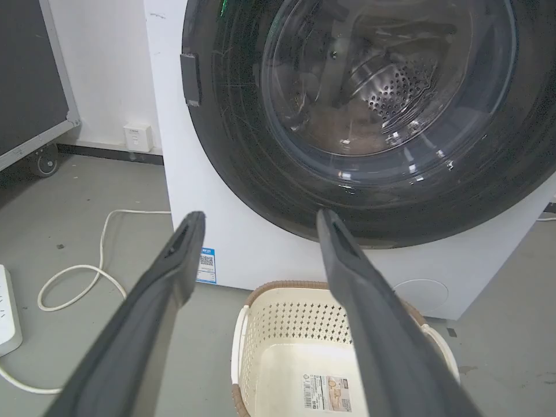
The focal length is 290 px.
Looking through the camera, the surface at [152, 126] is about 1.037 metres away.
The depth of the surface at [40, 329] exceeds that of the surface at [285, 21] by 0.198 metres.
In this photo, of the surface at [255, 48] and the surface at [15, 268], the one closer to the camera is the surface at [255, 48].
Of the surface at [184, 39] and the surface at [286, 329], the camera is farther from the surface at [286, 329].
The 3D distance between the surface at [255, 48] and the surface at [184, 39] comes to 0.088 metres.
